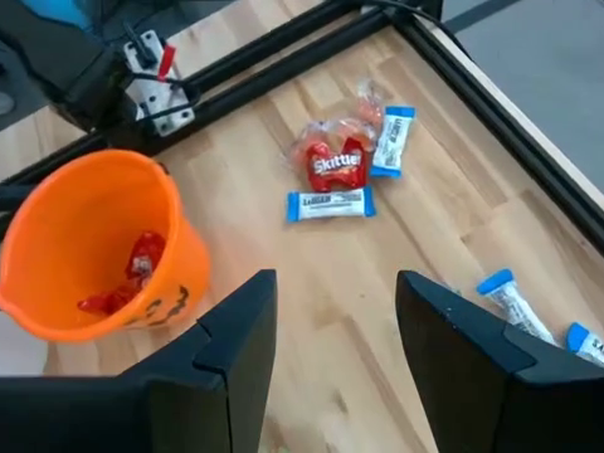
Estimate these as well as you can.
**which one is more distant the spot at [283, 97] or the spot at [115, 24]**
the spot at [115, 24]

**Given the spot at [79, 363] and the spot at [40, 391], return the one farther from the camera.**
the spot at [79, 363]

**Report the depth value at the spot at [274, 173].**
48 cm

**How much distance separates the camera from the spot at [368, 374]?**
38 cm

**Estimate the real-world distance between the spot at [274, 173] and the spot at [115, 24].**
173 cm

